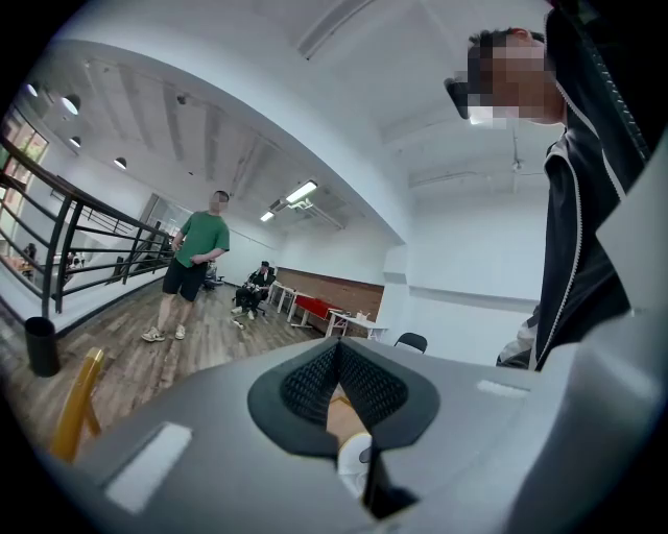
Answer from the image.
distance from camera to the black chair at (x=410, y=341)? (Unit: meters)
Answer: 1.897 meters.
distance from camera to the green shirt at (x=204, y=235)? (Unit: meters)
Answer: 1.289 meters.
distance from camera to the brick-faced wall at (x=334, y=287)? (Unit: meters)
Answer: 3.743 meters.
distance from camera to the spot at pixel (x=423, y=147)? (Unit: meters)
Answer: 1.836 meters.
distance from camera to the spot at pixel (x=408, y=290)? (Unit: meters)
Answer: 2.370 meters.
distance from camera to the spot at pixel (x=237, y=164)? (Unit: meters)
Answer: 3.504 meters.
